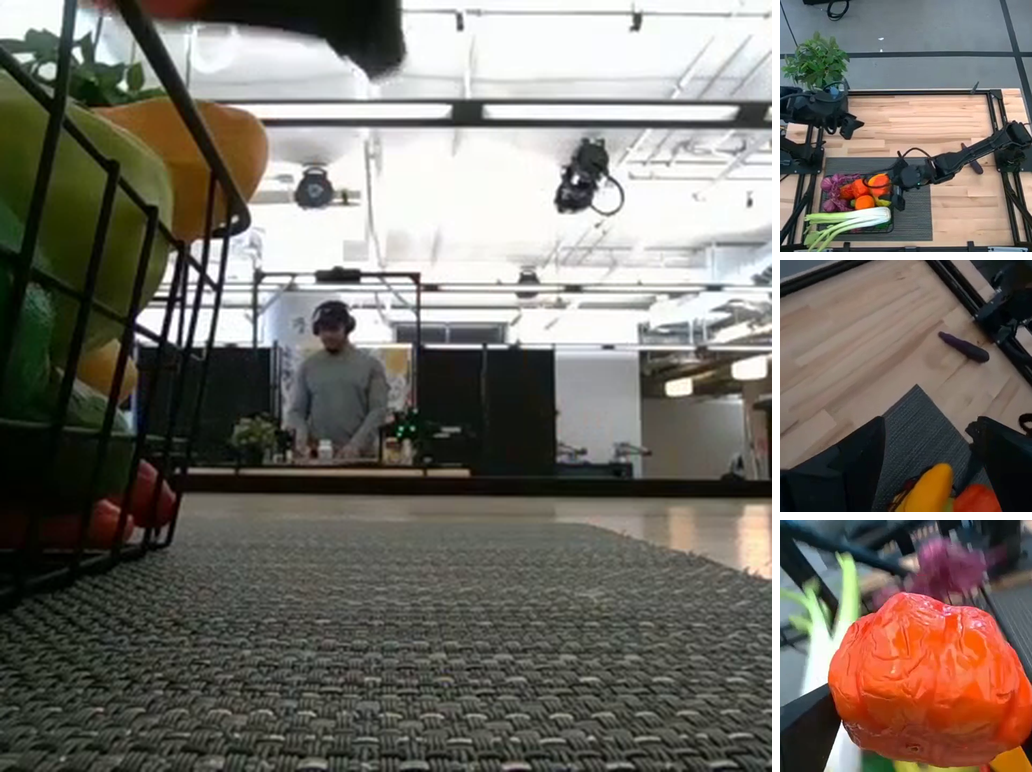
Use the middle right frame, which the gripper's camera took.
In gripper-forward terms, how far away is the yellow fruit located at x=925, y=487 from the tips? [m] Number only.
0.175
